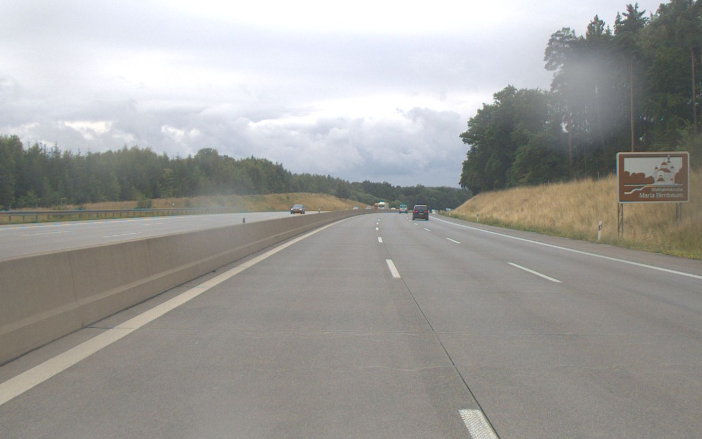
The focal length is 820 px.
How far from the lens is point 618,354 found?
8529 millimetres

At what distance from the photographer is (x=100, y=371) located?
746 cm

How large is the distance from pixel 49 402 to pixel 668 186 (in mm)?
38216

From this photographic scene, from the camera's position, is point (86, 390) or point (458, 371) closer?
point (86, 390)

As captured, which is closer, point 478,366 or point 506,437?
point 506,437

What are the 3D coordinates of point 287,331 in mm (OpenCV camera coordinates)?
(-769, 1282, 9946)

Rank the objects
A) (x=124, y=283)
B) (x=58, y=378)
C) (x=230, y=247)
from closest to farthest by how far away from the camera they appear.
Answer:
(x=58, y=378), (x=124, y=283), (x=230, y=247)

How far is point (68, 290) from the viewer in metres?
9.83

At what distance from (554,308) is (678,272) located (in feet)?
29.3

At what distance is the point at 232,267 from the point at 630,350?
12.4 m

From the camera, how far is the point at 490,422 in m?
5.79

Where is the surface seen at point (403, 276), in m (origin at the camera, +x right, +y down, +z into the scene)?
(1.16, 1.20, 18.07)

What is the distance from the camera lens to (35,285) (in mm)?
8902

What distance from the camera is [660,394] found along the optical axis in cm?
680

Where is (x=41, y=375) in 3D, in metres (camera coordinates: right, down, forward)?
(-2.74, 1.31, 7.43)

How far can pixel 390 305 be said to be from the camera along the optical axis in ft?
41.7

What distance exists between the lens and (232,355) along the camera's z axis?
8.32m

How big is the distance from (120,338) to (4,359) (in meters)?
1.70

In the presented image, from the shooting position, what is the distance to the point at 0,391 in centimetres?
674

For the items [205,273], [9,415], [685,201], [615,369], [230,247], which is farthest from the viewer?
[685,201]

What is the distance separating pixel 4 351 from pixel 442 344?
448 centimetres

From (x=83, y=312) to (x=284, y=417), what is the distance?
5008mm

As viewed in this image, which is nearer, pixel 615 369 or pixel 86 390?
pixel 86 390
